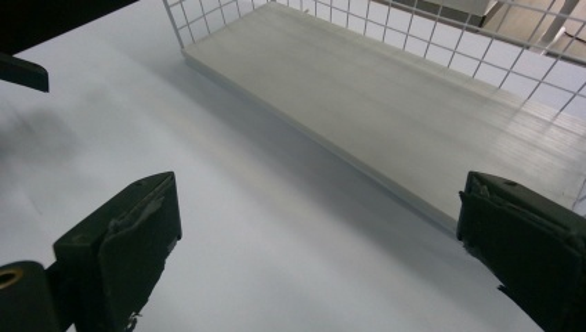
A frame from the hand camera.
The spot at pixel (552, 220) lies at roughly 7 cm from the camera.
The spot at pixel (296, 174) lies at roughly 26 cm from the camera.
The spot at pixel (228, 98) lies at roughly 32 cm from the camera.
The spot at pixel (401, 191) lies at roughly 23 cm from the camera.
